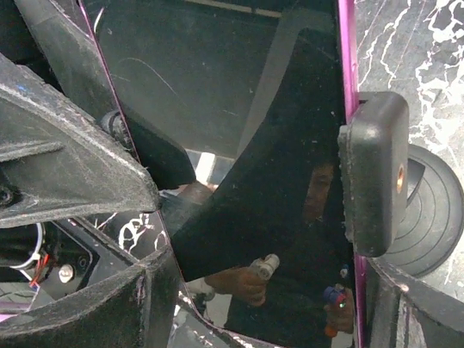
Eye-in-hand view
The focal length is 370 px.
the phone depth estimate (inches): 3
